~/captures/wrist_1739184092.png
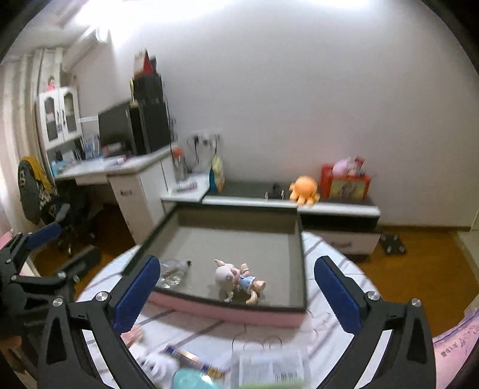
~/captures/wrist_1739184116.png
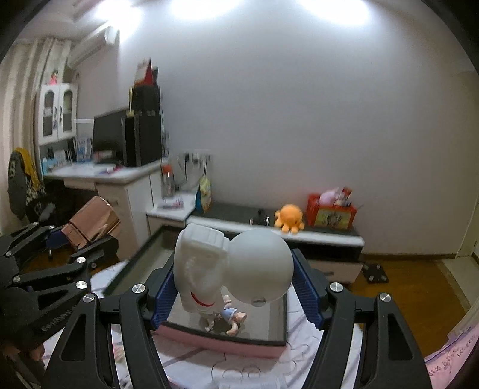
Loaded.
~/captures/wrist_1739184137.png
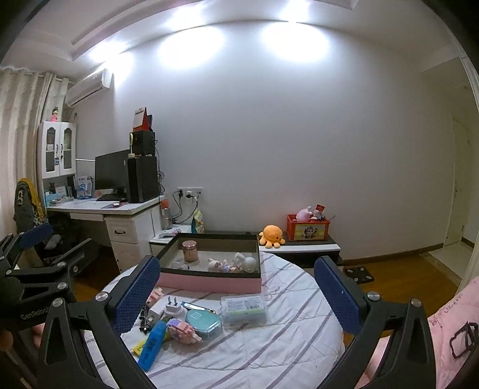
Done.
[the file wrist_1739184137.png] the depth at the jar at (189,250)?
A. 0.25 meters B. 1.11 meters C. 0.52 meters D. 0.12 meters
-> C
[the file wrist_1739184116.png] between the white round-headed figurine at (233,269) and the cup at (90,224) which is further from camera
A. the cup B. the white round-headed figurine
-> A
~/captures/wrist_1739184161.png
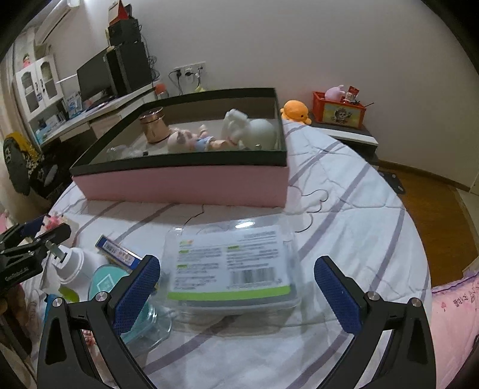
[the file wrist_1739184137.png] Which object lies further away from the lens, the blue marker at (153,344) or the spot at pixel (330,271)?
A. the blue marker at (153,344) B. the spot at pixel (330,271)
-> A
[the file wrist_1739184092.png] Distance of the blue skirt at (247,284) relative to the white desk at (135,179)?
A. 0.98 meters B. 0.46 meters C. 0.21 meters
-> A
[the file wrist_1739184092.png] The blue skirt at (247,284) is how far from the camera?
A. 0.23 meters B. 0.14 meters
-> A
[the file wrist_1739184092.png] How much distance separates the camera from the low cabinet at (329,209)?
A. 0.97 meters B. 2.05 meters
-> A
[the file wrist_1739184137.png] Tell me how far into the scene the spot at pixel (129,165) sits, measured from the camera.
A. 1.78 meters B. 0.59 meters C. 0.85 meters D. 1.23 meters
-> D
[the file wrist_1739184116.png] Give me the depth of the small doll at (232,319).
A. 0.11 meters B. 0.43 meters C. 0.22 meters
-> C
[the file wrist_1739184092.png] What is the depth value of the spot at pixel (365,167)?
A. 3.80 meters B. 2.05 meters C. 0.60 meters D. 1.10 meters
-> D
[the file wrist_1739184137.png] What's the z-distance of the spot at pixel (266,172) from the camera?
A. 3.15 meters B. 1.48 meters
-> B
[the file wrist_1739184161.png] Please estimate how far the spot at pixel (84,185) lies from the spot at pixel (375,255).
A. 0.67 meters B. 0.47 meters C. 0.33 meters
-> C
